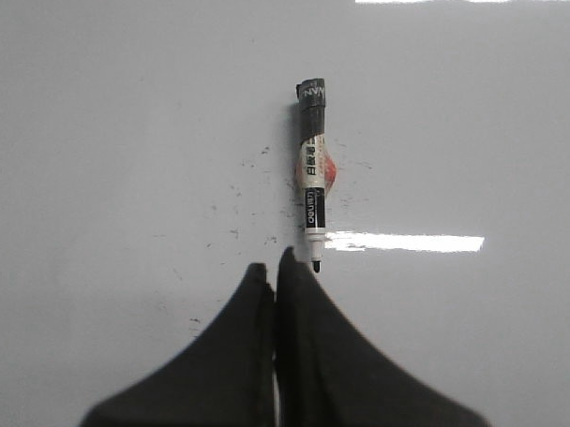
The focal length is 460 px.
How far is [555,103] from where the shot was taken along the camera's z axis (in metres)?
0.350

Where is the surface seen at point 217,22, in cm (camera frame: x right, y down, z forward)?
(-5.3, -15.3, 36.1)

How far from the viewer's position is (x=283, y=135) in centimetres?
35.0

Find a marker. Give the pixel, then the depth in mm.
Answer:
(312, 166), 321 mm

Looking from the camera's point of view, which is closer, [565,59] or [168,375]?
[168,375]

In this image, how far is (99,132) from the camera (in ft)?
1.152

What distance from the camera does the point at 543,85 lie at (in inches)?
13.84

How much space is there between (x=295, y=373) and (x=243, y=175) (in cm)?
27.2

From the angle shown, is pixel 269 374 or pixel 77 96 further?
pixel 77 96

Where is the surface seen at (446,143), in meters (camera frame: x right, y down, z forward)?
(0.122, -0.053, 0.348)

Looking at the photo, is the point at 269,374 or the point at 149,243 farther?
the point at 149,243

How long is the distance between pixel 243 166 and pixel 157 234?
8.1cm

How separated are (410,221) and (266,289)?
0.246 metres

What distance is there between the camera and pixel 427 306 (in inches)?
13.20

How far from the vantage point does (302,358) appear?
0.081 metres

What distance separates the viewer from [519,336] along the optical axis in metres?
0.332

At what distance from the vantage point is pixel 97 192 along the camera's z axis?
1.136ft

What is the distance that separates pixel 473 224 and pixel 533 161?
0.217 ft
